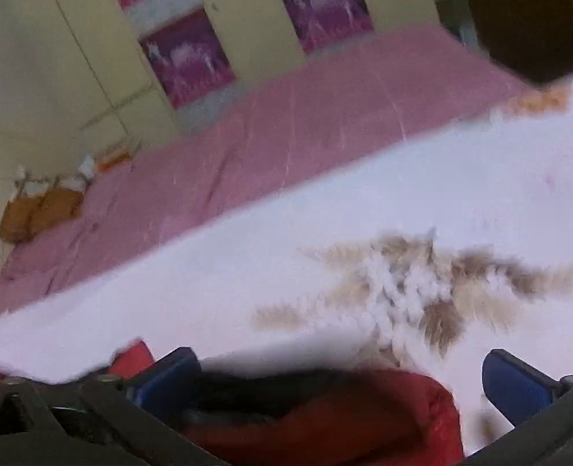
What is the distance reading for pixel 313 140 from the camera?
3.583 ft

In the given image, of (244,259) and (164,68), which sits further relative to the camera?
(164,68)

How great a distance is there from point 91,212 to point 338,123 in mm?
1003

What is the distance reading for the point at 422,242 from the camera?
27.2 cm

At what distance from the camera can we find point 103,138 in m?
2.24

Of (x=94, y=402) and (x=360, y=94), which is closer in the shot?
(x=94, y=402)

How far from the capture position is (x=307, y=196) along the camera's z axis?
38.6cm

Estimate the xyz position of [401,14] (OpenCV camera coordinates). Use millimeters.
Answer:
(542, -1100, 1905)

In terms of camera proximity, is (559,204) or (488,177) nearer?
(559,204)

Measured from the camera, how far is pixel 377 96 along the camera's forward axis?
1.15m

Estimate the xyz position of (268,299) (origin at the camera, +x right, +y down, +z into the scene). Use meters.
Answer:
(-0.013, 0.046, 0.296)

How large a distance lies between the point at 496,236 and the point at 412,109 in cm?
83.3

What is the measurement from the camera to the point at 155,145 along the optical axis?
2.27 m

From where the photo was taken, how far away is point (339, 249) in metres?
0.30

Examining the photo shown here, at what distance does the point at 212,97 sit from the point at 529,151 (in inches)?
80.30

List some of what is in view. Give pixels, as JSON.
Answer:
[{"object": "jacket", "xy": [371, 421]}]

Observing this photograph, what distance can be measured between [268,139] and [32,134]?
1.33m

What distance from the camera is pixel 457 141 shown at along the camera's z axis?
1.137ft
